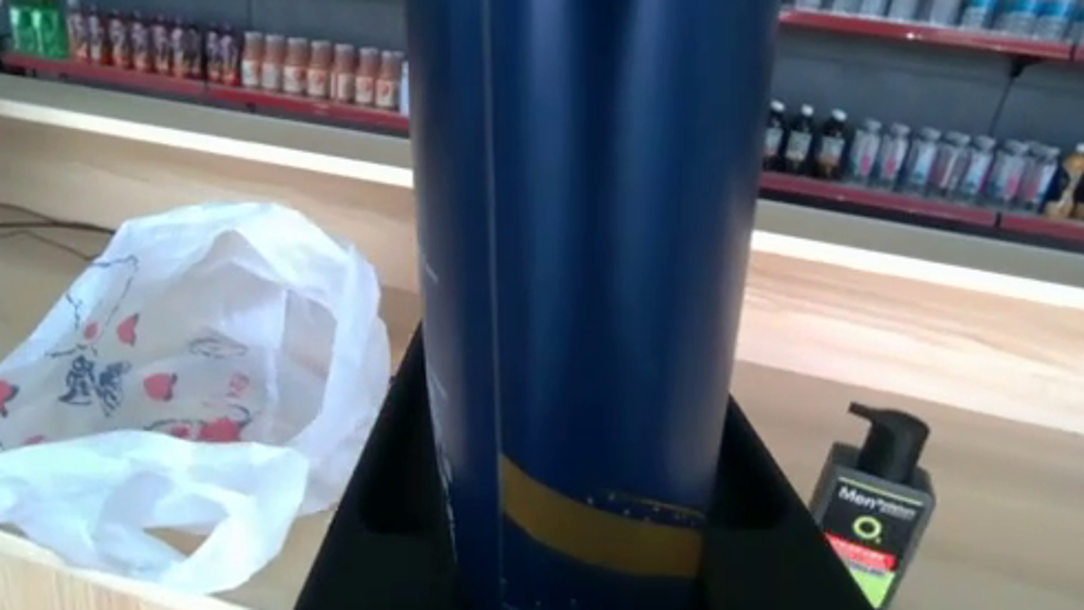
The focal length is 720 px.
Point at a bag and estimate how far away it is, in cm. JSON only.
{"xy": [175, 409], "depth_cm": 54.2}
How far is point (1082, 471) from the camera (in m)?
0.653
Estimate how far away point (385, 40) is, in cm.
249.6
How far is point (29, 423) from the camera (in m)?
0.465
